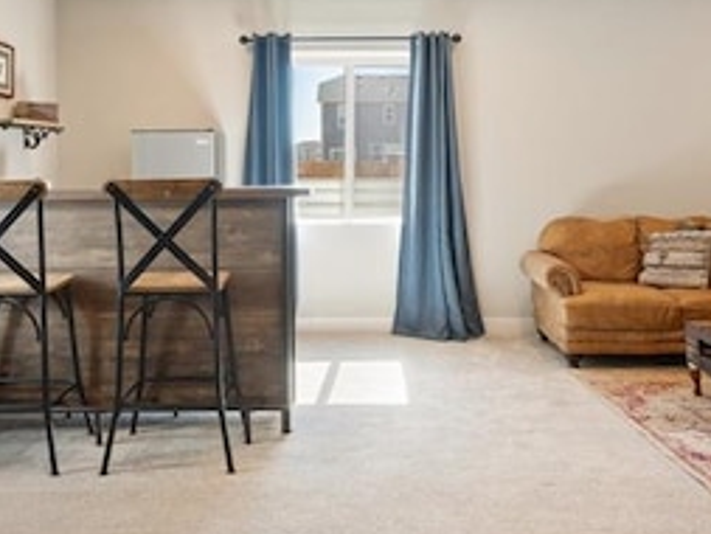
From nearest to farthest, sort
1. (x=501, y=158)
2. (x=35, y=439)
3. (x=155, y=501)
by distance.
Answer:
1. (x=155, y=501)
2. (x=35, y=439)
3. (x=501, y=158)

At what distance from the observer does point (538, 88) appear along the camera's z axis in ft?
20.6

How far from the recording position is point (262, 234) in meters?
4.03

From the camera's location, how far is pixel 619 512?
10.3 ft

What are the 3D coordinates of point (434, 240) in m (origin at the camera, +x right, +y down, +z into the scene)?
(0.57, -0.21, 6.19)

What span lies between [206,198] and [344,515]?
4.41 ft

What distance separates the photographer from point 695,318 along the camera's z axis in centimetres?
532

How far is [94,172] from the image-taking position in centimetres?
634

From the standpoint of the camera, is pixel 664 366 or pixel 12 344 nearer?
pixel 12 344

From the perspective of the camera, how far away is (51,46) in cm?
610

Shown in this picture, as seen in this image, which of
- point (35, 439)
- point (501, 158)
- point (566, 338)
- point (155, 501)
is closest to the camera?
point (155, 501)

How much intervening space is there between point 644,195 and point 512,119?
1.12 m

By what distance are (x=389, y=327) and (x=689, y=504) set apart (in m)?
3.41

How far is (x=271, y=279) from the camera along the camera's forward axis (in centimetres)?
404

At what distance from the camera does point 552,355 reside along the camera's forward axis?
18.8 feet

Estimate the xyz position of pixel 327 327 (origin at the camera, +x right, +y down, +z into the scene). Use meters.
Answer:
(-0.21, 0.42, 6.48)

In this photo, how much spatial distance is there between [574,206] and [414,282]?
52.3 inches

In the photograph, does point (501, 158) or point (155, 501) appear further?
point (501, 158)

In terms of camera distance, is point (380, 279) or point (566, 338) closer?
point (566, 338)

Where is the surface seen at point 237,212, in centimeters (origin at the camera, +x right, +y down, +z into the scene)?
(-56, -27, 405)

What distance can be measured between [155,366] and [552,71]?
3755mm

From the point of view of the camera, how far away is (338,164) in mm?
6510

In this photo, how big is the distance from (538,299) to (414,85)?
1.74m
